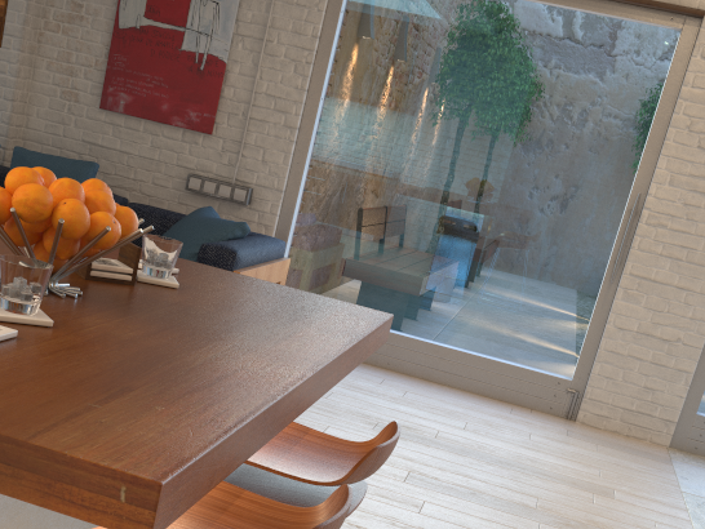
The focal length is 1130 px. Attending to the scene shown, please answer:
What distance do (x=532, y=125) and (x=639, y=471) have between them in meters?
2.08

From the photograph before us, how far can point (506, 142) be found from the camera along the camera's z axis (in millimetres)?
6755

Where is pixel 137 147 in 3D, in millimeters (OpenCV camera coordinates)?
(-1334, -718, 7069)

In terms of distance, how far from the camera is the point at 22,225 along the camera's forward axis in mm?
2022

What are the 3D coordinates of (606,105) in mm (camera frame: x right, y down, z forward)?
(1394, -859, 6645)

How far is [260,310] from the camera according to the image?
2.47 m

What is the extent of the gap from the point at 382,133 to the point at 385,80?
0.98ft

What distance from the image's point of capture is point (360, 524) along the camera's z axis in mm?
3990

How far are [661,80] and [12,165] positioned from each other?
3.70 m

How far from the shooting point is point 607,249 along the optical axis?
6690mm

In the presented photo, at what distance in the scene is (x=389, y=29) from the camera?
6.84 metres

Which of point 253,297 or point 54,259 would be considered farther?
point 253,297

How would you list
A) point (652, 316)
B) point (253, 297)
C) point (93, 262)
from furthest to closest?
point (652, 316)
point (253, 297)
point (93, 262)

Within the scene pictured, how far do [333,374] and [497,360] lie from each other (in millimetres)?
4700

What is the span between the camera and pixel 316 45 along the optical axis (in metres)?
6.83

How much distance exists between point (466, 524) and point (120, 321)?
2604mm

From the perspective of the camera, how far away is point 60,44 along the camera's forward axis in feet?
23.4

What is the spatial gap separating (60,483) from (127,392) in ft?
1.04

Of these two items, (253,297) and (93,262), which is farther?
(253,297)

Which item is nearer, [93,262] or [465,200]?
[93,262]

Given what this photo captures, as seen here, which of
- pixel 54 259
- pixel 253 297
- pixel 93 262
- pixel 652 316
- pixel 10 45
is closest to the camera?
pixel 54 259

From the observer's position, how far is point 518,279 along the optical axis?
6.79m

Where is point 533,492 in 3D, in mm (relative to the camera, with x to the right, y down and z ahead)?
(802, 1005, 4978)
